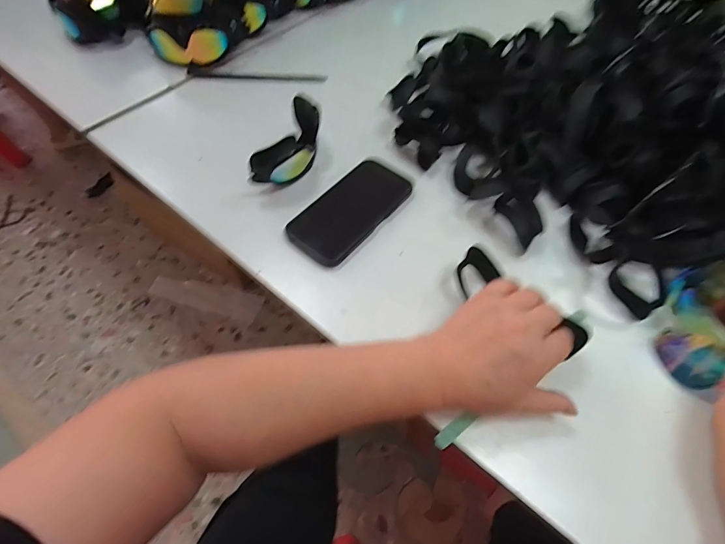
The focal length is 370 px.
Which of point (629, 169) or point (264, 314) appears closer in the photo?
point (629, 169)

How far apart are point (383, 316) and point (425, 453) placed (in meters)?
0.759

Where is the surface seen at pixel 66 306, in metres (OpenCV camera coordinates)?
(-0.942, 0.109, 1.187)

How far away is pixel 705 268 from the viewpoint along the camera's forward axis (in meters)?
0.411

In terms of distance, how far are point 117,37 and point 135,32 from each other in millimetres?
30

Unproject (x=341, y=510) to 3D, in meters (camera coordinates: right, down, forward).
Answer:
(-0.053, 0.600, 0.940)

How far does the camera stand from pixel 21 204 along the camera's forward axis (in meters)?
1.353

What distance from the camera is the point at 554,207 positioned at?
18.65 inches

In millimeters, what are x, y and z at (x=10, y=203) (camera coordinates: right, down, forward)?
(-1269, -246, 1348)

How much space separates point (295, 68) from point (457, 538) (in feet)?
3.658

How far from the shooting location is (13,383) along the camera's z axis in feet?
3.785

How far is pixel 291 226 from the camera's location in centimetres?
43.5

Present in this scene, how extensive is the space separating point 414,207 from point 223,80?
0.422m

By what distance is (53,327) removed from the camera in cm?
116.7

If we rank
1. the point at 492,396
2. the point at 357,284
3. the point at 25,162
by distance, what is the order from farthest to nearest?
the point at 25,162
the point at 357,284
the point at 492,396

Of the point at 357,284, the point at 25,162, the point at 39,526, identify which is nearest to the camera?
the point at 39,526

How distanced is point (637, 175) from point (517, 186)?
12.8 cm

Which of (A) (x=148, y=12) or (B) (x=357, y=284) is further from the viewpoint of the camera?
(A) (x=148, y=12)

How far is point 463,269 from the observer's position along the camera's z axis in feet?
1.309

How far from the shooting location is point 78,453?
0.706ft

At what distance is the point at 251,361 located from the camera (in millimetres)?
274

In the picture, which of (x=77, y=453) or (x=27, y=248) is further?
(x=27, y=248)

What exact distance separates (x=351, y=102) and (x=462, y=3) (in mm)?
365
